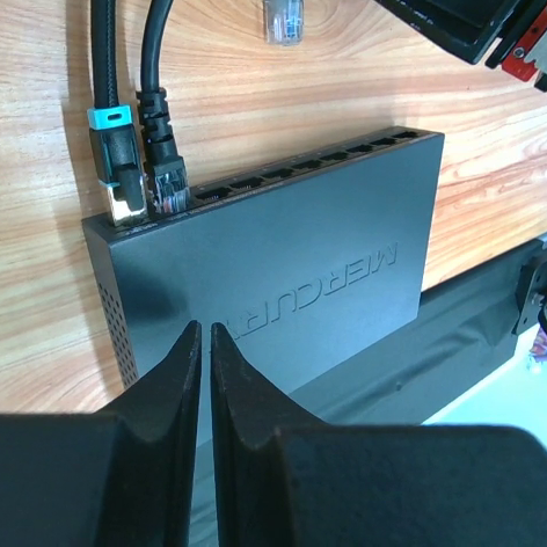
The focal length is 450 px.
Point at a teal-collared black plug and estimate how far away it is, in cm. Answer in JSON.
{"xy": [114, 141], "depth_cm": 12.9}
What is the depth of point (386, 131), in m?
0.207
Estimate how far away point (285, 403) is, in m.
0.084
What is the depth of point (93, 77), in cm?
12.5
